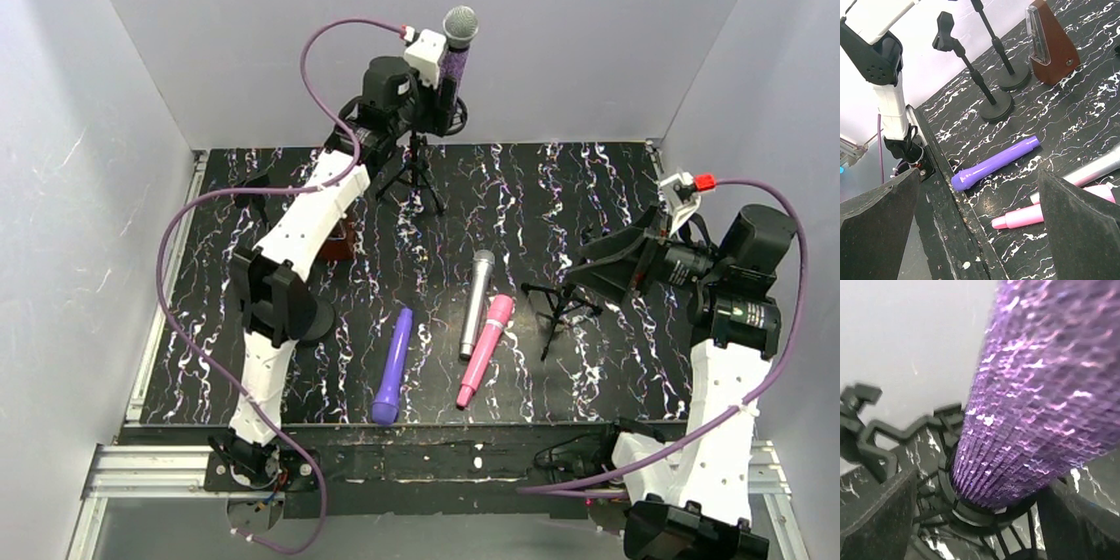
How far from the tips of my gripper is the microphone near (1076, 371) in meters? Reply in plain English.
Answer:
Straight-line range from the fingertips to the microphone near (1076, 371): 0.097 m.
